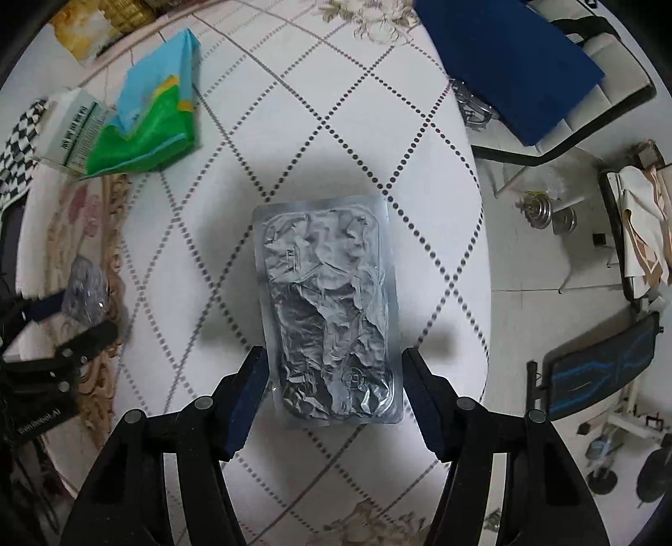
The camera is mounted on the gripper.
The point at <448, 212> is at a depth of 0.14 m.
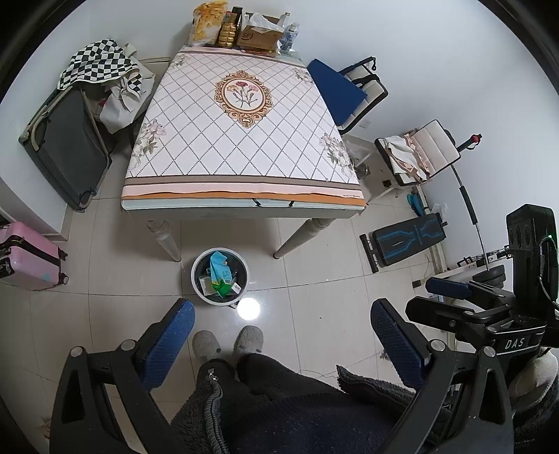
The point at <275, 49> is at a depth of 0.76 m.
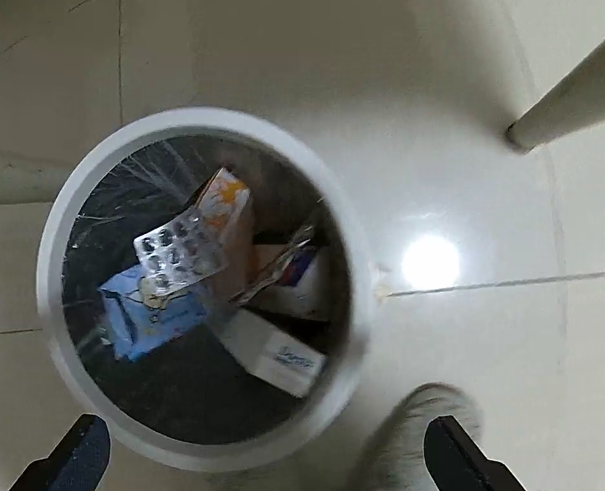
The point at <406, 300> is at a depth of 0.49 m.
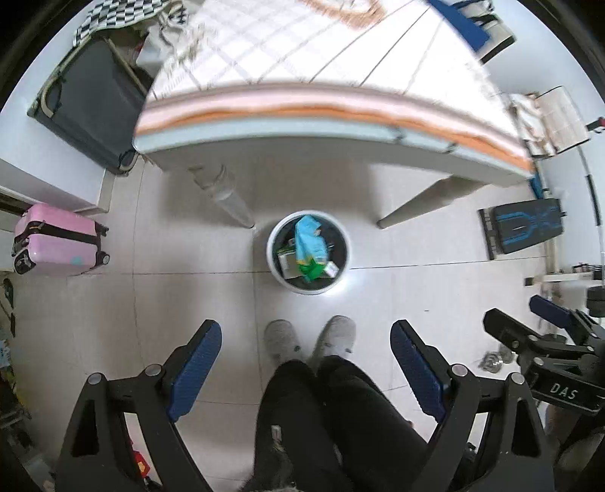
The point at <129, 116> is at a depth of 0.68 m.
